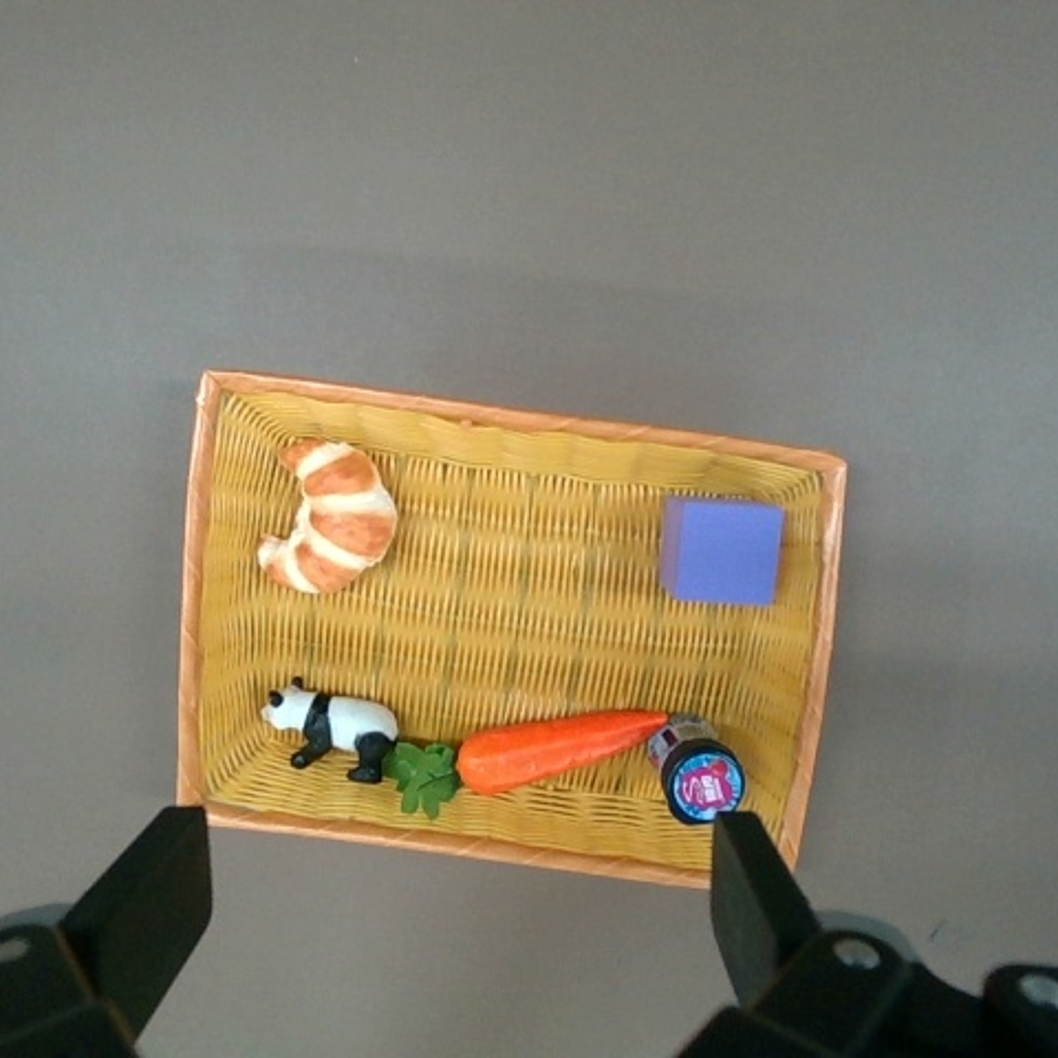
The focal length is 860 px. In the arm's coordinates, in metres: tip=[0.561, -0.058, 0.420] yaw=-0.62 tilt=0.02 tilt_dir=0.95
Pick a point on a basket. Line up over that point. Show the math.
Basket: at (514, 605)
Going straight down, the gripper lands at: (500, 587)
Error right in the image ~ 0.010 m
Error up in the image ~ -0.012 m
Image right, in the arm's axes = (cos(yaw), sin(yaw)) = (cos(-0.62), sin(-0.62)) = (0.814, -0.581)
Image up, in the arm's axes = (-sin(yaw), cos(yaw)) = (0.581, 0.814)
Move = error right * image right + error up * image up = 0.010 * (0.814, -0.581) + (-0.012) * (0.581, 0.814) = (0.001, -0.016) m
New position = tip + move = (0.561, -0.058) + (0.001, -0.016) = (0.562, -0.074) m
Length of the move = sqrt(0.001**2 + (-0.016)**2) = 0.016 m
Already lined up (within 0.02 m)? 0.016 < 0.02, so yes
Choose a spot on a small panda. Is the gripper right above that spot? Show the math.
Small panda: at (353, 726)
Going straight down, the gripper lands at: (500, 587)
Error right in the image ~ -0.098 m
Error up in the image ~ -0.087 m
Image right, in the arm's axes = (cos(yaw), sin(yaw)) = (cos(-0.62), sin(-0.62)) = (0.814, -0.581)
Image up, in the arm's axes = (-sin(yaw), cos(yaw)) = (0.581, 0.814)
Move = error right * image right + error up * image up = -0.098 * (0.814, -0.581) + (-0.087) * (0.581, 0.814) = (-0.130, -0.014) m
New position = tip + move = (0.561, -0.058) + (-0.130, -0.014) = (0.431, -0.072) m
Length of the move = sqrt((-0.130)**2 + (-0.014)**2) = 0.131 m
Lined up (within 0.02 m)? 0.131 >= 0.02, so no
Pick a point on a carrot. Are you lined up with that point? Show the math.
Carrot: at (499, 759)
Going straight down, the gripper lands at: (500, 587)
Error right in the image ~ -0.003 m
Error up in the image ~ -0.110 m
Image right, in the arm's axes = (cos(yaw), sin(yaw)) = (cos(-0.62), sin(-0.62)) = (0.814, -0.581)
Image up, in the arm's axes = (-sin(yaw), cos(yaw)) = (0.581, 0.814)
Move = error right * image right + error up * image up = -0.003 * (0.814, -0.581) + (-0.110) * (0.581, 0.814) = (-0.066, -0.088) m
New position = tip + move = (0.561, -0.058) + (-0.066, -0.088) = (0.495, -0.146) m
Length of the move = sqrt((-0.066)**2 + (-0.088)**2) = 0.110 m
Lined up (within 0.02 m)? 0.110 >= 0.02, so no
